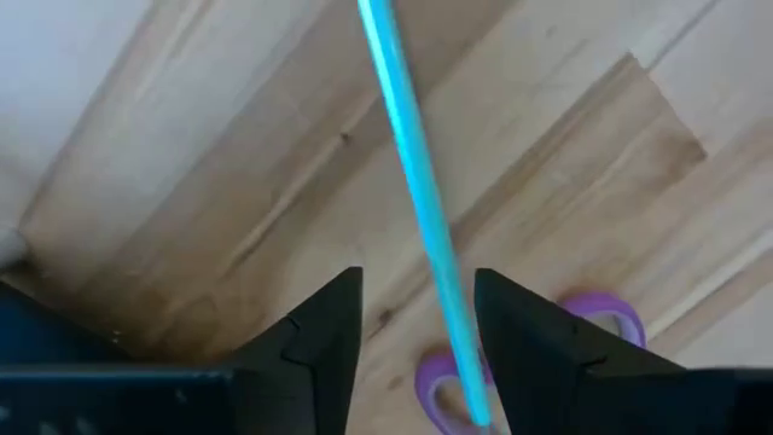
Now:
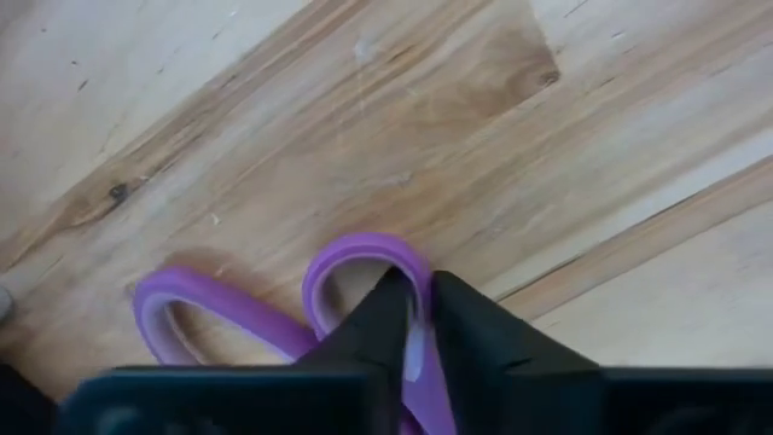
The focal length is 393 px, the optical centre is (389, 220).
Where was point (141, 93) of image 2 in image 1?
[404, 241]
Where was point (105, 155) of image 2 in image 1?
[378, 290]
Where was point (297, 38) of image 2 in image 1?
[516, 177]
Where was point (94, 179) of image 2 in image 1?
[369, 309]
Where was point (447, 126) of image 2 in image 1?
[628, 210]
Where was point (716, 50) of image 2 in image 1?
out of view
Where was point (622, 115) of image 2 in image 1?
[755, 170]
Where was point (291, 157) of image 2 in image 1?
[519, 260]
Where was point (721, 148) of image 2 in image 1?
out of view
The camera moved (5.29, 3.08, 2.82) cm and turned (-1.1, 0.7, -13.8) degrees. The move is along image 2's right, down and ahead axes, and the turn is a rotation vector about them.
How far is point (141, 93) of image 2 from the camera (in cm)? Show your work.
Same point in image 1: (404, 241)
Lens distortion: small
Corrected for the turn = (404, 241) rotated by (1.1, -0.7, 13.8) degrees = (395, 236)
Shift in x = 395 − 141 = 254 px
Pixels from centre = 395 − 389 = 6 px
Depth = (focal length × move right − pixels from centre × move ahead) / shift = (393 × 5.29 − 6 × 2.82) / 254 = (2078.97 − 16.92) / 254 = 2062.05 / 254 = 8.1 cm
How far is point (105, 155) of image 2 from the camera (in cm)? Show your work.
Same point in image 1: (378, 290)
Lens distortion: small
Corrected for the turn = (378, 290) rotated by (1.1, -0.7, 13.8) degrees = (358, 277)
Shift in x = 358 − 105 = 253 px
Pixels from centre = 358 − 389 = -31 px
Depth = (focal length × move right − pixels from centre × move ahead) / shift = (393 × 5.29 − (-31) × 2.82) / 253 = (2078.97 − (-87.42)) / 253 = 2166.39 / 253 = 8.6 cm
